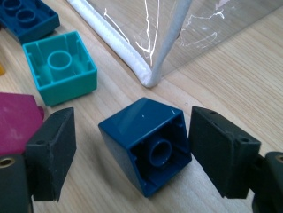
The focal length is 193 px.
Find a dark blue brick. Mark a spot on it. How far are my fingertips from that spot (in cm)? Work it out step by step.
Where the fingertips would meet: pixel (131, 117), depth ≈ 11.2 cm
Dark blue brick: pixel (146, 145), depth ≈ 8.0 cm
Forward = object depth - fingertip depth = 8.0 - 11.2 = -3.2 cm
Right of the fingertips ≈ 0.4 cm
Down from the fingertips ≈ 0.9 cm
Straight-line distance = √(forward² + right² + down²) = √((-3.2)² + 0.4² + 0.9²) = 3.3 cm
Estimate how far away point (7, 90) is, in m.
0.117
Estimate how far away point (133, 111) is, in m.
0.089
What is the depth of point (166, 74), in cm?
13.3
